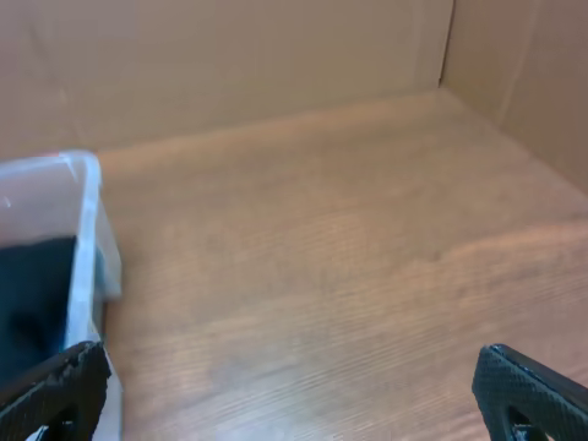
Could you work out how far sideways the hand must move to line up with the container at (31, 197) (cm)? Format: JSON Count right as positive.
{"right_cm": -27.1}
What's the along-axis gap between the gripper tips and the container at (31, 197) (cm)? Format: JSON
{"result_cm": 30.8}
